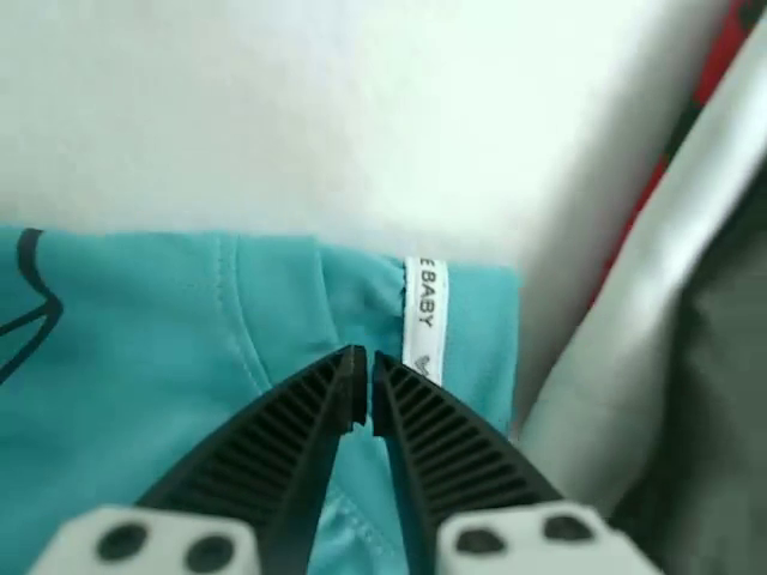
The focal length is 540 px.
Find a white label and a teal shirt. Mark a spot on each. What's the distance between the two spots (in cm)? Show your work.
White label: at (423, 313), depth ≈ 13.3 cm
Teal shirt: at (144, 347), depth ≈ 13.8 cm
Gap in the image plane ≈ 7.1 cm
Depth gap = 13.8 - 13.3 = 0.5 cm
Distance = √(gap in the image plane² + depth gap²) = √(7.1² + 0.5²) = 7.1 cm
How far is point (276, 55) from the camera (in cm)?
12.5
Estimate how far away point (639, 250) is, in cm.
11.1
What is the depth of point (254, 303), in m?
0.14
